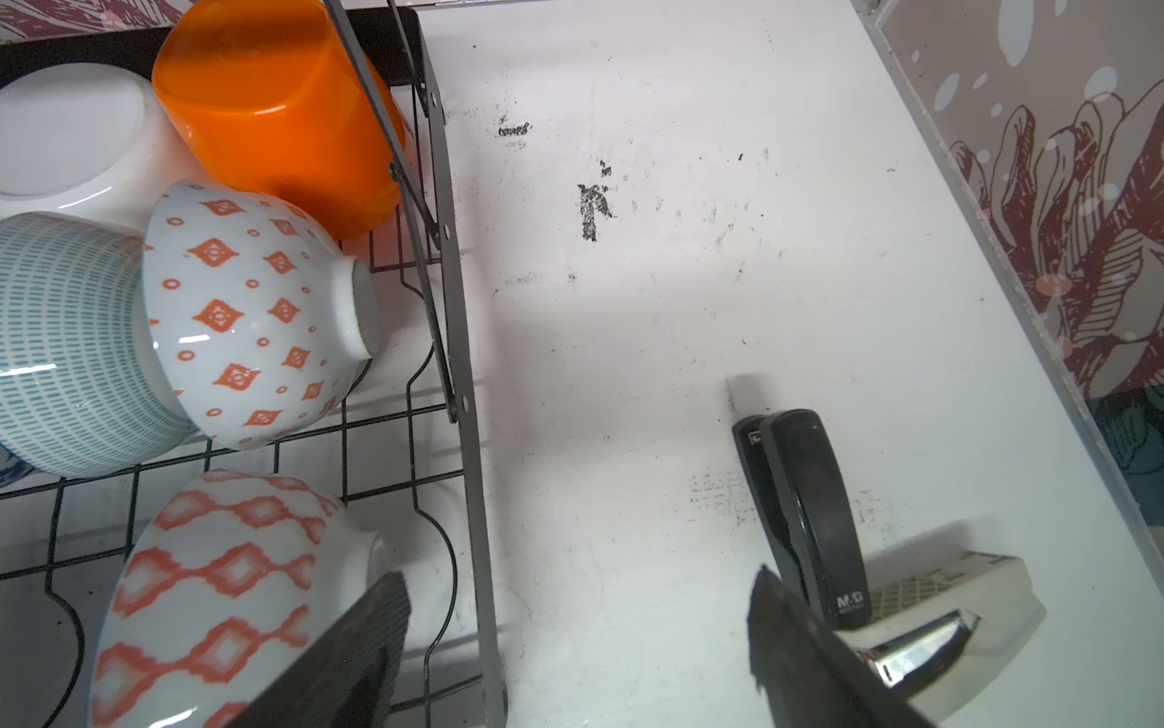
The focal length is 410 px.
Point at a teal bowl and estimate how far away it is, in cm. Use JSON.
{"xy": [111, 383], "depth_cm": 16.3}
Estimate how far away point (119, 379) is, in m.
0.164
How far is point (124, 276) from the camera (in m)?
0.169
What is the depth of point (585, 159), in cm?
31.9
